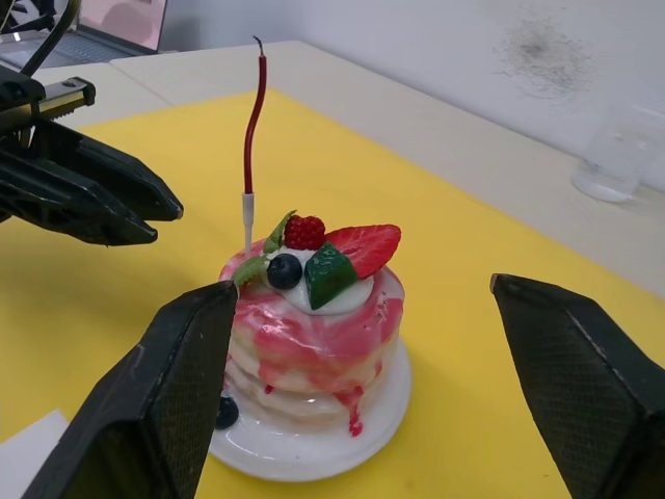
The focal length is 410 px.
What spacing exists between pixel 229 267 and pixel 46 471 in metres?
0.13

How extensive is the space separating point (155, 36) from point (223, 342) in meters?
1.07

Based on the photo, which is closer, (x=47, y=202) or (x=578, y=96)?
(x=47, y=202)

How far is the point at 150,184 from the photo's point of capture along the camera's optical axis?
17.8cm

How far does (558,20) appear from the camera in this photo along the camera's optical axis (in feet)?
1.71

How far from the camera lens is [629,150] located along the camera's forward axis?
1.462 ft

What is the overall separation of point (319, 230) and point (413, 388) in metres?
0.11

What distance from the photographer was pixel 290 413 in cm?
17.2

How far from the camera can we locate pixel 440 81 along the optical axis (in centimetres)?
65.1

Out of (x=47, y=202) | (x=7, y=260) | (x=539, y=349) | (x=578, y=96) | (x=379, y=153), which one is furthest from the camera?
(x=578, y=96)

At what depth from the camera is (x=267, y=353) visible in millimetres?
158

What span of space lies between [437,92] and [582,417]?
0.67m

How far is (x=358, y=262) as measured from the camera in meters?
0.17

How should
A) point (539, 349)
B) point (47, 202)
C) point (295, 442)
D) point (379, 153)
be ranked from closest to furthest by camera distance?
point (539, 349)
point (47, 202)
point (295, 442)
point (379, 153)

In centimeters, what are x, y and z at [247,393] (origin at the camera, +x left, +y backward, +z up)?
(3.8, -17.6, -6.4)

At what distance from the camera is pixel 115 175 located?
18.0 cm

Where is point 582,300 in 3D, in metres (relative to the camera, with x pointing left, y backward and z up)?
(-0.047, -0.075, -0.010)

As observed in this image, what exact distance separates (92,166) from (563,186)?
488 mm

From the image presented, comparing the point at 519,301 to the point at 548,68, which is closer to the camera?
the point at 519,301

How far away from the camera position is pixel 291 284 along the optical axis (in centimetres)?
16.2

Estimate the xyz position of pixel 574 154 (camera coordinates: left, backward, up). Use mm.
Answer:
(-336, -559, 131)

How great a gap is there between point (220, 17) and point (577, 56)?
0.78 metres

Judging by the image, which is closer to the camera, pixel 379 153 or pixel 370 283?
pixel 370 283
